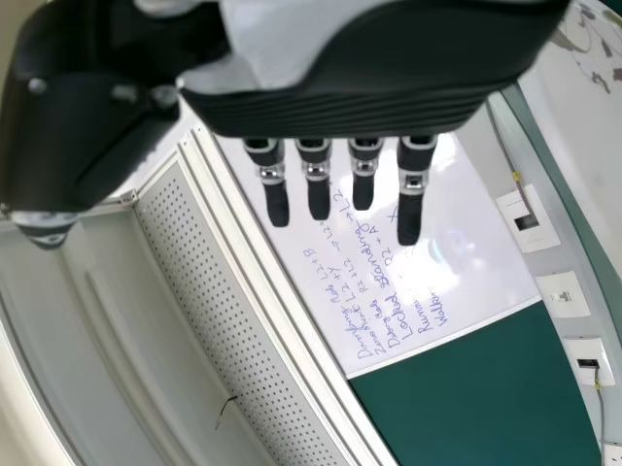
Is the camera closer to the whiteboard at <389, 290> than to the perforated panel at <210, 302>? Yes or no? yes
How do point <566, 135> and point <361, 446> compare, which is closer to the camera? point <566, 135>
Quick one: depth of point <309, 382> (millimeters)? about 879 millimetres
